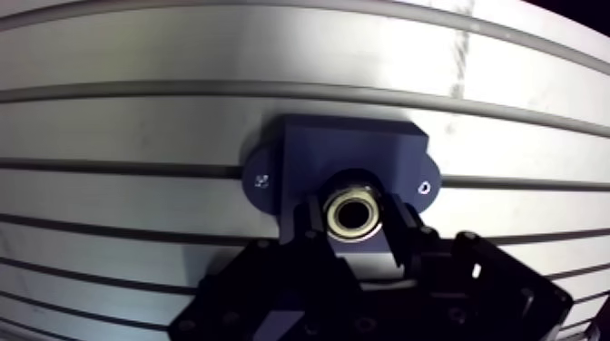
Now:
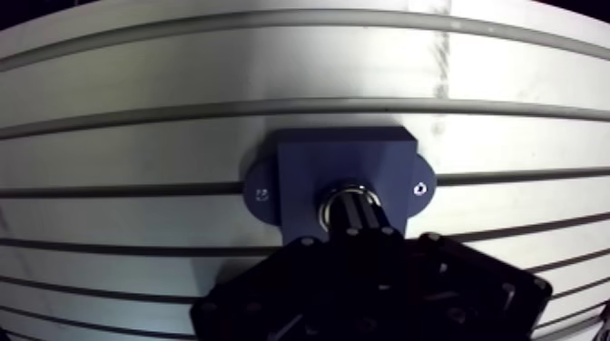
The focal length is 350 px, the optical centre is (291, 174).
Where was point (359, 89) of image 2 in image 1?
[374, 80]
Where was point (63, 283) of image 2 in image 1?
[43, 263]
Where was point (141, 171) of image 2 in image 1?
[137, 148]
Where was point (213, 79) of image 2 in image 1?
[226, 55]
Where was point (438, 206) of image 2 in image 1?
[440, 207]
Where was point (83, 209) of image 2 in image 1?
[71, 184]
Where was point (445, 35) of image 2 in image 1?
[465, 35]
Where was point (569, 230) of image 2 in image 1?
[564, 244]
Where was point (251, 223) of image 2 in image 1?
[250, 212]
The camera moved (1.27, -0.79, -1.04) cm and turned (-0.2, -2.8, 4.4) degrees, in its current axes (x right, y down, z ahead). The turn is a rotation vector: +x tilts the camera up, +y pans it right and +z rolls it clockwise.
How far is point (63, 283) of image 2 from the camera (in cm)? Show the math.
Match in image 1: (43, 263)
Lens distortion: too large to triangulate
Estimated depth ≈ 25.3 cm
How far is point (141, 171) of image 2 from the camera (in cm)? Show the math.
Match in image 1: (137, 148)
Lens distortion: too large to triangulate
Estimated depth ≈ 20.8 cm
